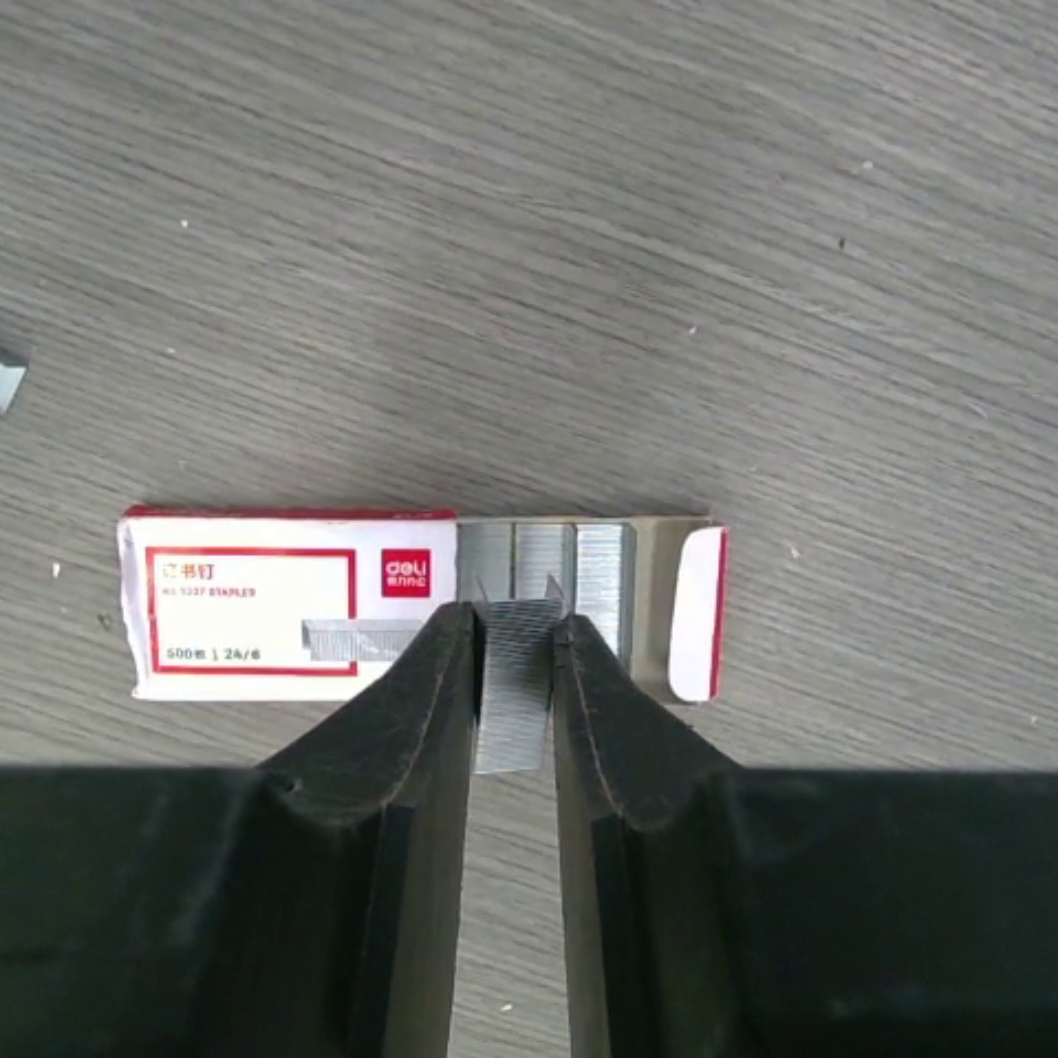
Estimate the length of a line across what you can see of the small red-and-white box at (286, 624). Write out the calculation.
True size: about 3.9 cm
Endpoints: (286, 512), (286, 699)
Size in the image = 699 - 512 = 187 px
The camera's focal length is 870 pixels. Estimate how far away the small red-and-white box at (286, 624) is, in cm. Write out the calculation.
Distance = focal length * true size / size in the image = 870 * 3.9 / 187 = 18.1 cm
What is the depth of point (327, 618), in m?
0.176
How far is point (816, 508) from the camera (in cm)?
18.8
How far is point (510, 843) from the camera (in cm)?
19.8
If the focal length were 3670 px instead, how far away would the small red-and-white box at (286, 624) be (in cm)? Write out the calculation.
Distance = focal length * true size / size in the image = 3670 * 3.9 / 187 = 76.5 cm
